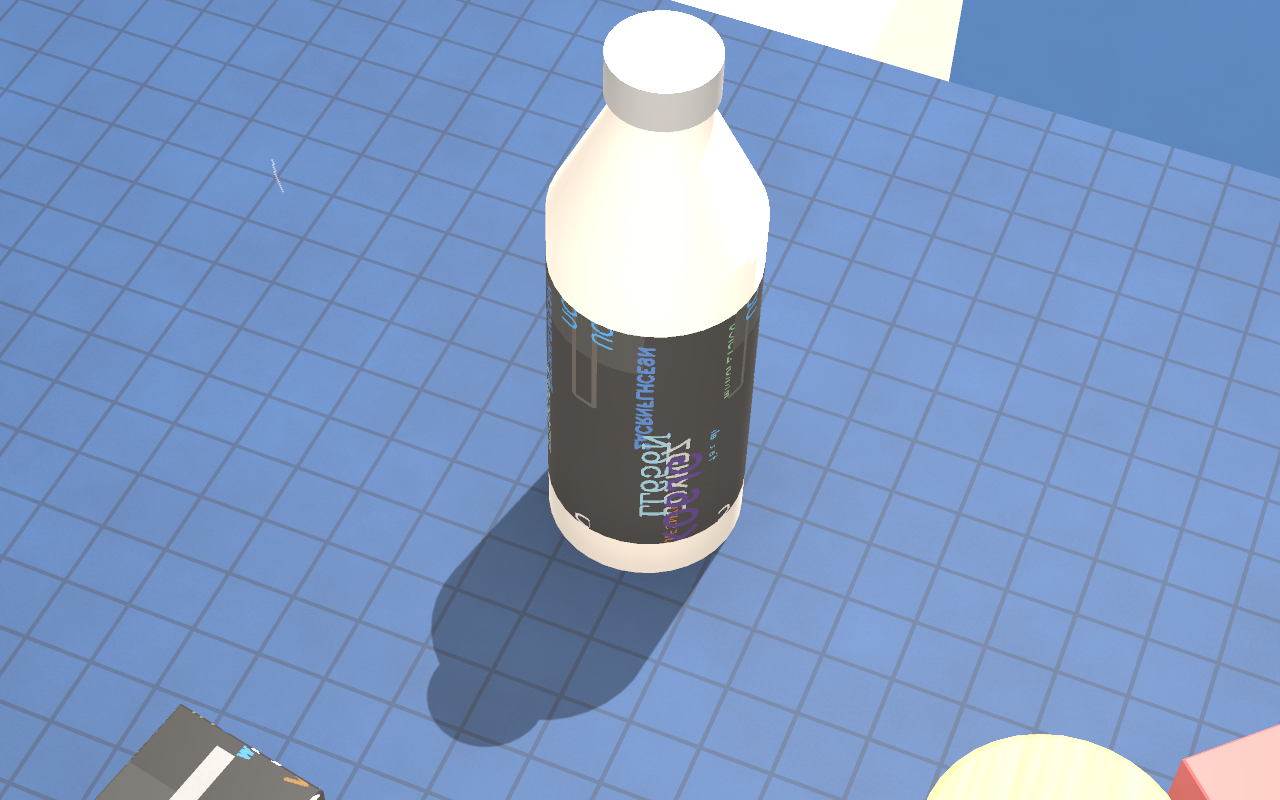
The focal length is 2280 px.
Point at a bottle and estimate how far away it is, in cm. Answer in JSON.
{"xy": [653, 306], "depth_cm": 59.0}
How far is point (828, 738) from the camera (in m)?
0.650
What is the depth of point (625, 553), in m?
0.678
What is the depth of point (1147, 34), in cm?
140.9
